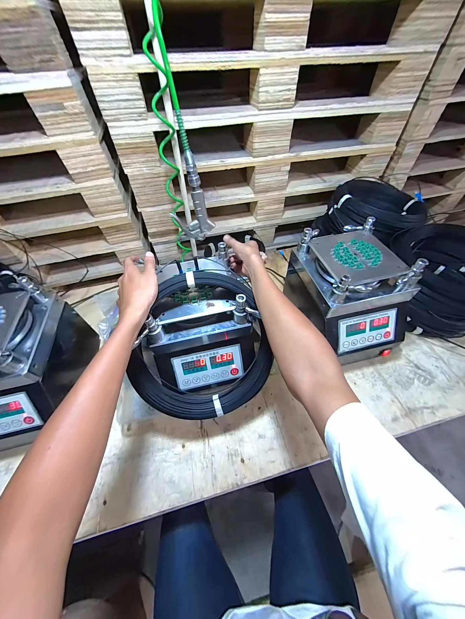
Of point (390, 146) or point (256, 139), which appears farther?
point (390, 146)

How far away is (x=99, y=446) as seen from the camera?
25.4cm

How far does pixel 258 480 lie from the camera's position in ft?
1.575

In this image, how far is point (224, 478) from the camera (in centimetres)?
48.3

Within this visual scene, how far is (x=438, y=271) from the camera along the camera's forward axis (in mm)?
768

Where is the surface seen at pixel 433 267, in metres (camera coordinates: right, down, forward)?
(0.718, -0.150, 0.768)

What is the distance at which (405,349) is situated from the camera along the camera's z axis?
0.660 m

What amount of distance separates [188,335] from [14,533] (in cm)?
30.3

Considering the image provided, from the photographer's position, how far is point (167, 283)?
0.406 metres

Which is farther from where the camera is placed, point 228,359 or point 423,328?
point 423,328

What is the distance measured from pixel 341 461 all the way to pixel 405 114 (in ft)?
3.908

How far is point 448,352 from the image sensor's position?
64.1 cm

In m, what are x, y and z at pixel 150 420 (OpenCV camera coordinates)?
(-0.209, 0.286, 0.550)

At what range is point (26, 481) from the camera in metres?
0.203

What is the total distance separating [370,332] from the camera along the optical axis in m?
0.532

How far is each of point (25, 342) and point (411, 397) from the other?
3.056ft

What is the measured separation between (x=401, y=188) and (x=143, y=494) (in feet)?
4.905

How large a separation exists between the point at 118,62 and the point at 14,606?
3.072 feet

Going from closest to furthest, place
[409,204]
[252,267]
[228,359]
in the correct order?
[252,267] → [228,359] → [409,204]

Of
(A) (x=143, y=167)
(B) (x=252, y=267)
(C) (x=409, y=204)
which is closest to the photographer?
(B) (x=252, y=267)

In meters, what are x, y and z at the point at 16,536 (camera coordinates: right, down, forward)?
(-0.181, 0.191, 0.180)

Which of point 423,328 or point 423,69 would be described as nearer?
point 423,328

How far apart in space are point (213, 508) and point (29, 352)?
112.5cm
